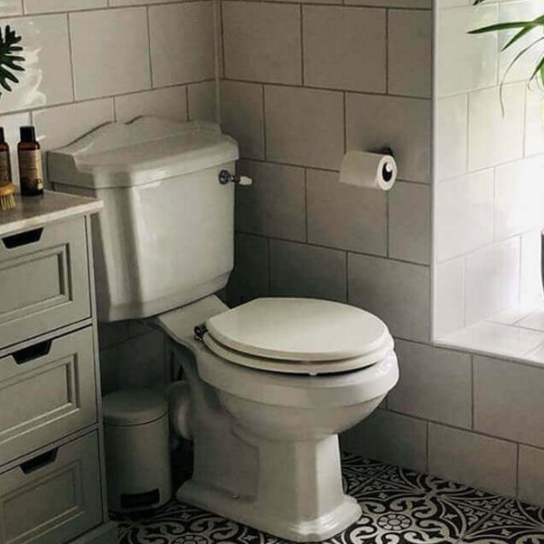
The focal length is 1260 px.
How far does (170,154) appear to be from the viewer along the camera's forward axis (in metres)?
3.11

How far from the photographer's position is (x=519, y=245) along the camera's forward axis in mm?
3530

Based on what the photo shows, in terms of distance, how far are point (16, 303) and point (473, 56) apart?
1.35 meters

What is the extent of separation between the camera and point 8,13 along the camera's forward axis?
9.72ft

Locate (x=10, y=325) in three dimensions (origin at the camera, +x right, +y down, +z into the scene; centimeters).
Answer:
(-53, 11, 261)

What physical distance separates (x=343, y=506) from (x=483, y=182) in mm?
928

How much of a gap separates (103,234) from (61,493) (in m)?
0.60

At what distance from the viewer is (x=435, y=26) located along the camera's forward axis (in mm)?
3058

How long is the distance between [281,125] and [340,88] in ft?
0.74

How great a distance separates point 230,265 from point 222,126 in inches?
17.3

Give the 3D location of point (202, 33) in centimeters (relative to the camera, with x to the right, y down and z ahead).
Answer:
(-19, -65, 347)

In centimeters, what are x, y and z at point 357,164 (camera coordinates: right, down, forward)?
(22, -27, 317)

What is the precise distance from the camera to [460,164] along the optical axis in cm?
323

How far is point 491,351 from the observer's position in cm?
316

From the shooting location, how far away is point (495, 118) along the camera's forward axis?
3.34 meters

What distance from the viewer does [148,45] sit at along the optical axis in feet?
10.9

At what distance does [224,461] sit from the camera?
320 cm

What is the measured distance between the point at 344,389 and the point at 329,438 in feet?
0.70
